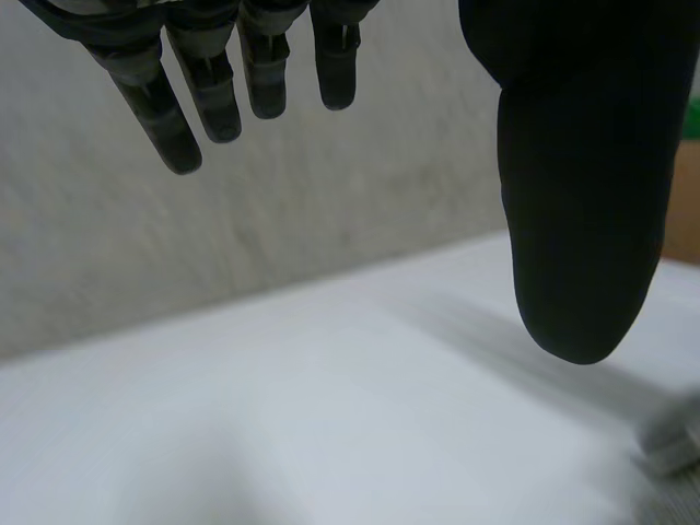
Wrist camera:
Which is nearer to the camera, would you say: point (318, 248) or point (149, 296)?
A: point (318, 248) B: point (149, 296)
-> B
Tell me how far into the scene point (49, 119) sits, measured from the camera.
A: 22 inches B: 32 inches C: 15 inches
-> A
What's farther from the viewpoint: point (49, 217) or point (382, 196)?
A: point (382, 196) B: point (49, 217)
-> A
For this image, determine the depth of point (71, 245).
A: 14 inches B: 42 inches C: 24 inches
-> C
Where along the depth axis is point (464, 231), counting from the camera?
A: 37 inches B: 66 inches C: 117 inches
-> A
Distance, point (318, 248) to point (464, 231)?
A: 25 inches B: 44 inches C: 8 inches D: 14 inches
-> D
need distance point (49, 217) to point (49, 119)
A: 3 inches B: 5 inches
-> B
